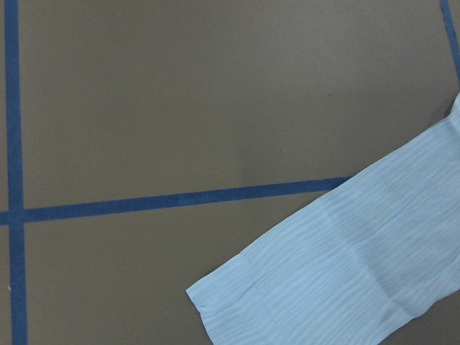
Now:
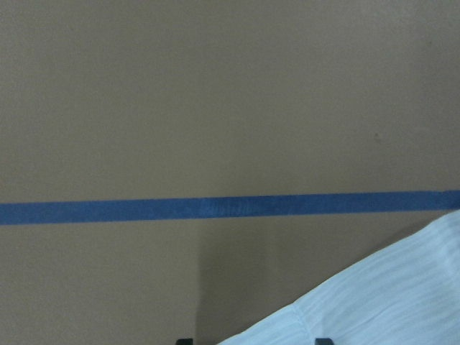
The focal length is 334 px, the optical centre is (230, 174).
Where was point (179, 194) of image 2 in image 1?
[164, 192]
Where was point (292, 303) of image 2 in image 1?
[238, 253]
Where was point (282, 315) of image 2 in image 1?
[233, 261]
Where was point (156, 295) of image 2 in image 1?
[154, 256]
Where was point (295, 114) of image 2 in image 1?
[232, 140]
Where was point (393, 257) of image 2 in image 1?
[296, 220]
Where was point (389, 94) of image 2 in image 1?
[287, 124]
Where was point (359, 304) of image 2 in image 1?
[278, 250]
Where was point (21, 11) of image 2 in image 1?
[58, 87]
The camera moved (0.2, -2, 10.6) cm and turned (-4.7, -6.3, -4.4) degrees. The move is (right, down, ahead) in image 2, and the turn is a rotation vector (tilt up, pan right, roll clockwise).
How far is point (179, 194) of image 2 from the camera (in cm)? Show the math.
Same point in image 1: (164, 192)
Lens distortion: small
Without the rotation = (164, 192) rotated by (4.7, 6.3, 4.4) degrees = (201, 161)
Parallax in y = 161 - 194 = -33 px
Pixels from centre = 161 - 174 = -13 px
Depth = (focal length * move down - pixels from centre * move ahead) / parallax = (334 * (-2) - (-13) * 10.6) / (-33) = (-668 - (-137.8)) / (-33) = -530.2 / (-33) = 16.1 cm
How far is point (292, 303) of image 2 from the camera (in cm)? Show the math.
Same point in image 1: (238, 253)
Lens distortion: small
Without the rotation = (238, 253) rotated by (4.7, 6.3, 4.4) degrees = (270, 227)
Parallax in y = 227 - 303 = -76 px
Pixels from centre = 227 - 174 = 53 px
Depth = (focal length * move down - pixels from centre * move ahead) / parallax = (334 * (-2) - 53 * 10.6) / (-76) = (-668 - 561.8) / (-76) = -1229.8 / (-76) = 16.2 cm
